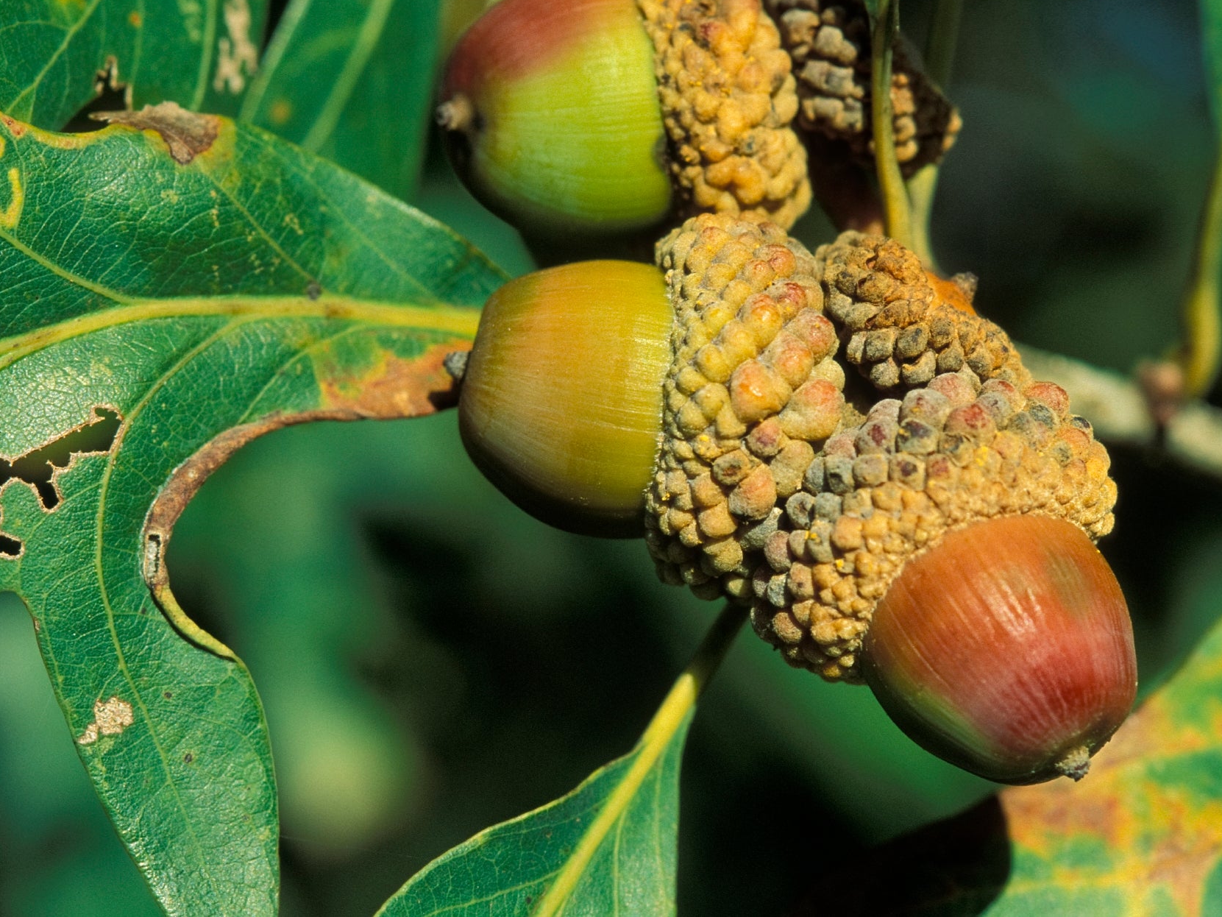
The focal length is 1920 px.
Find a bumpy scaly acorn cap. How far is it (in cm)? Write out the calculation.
Pixel: (737, 398)
Endpoints: (711, 598), (757, 224)
Span in the image = √((757 - 711)² + (598 - 224)²) = 377 px
True span ≈ 2.1 cm
Depth = focal length · true span / span in the image = 1920 · 2.1 / 377 = 10.7 cm
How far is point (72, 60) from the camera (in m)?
0.12
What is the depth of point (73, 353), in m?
0.11
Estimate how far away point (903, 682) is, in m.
0.10
